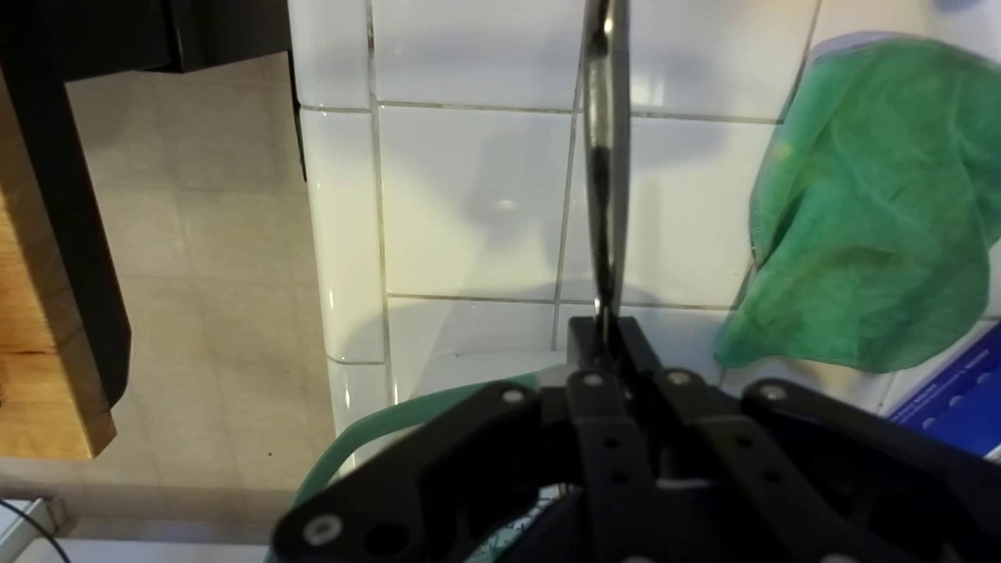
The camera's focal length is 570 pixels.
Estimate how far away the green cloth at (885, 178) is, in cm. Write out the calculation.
True size: about 18.2 cm
Edges: (842, 365), (919, 37)
Apparent size = sqrt((919 - 842)^2 + (365 - 37)^2) = 337 px
Depth = focal length * true size / apparent size = 570 * 18.2 / 337 = 30.8 cm
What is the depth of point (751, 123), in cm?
30.1
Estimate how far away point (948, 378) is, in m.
0.36
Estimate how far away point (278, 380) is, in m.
1.54
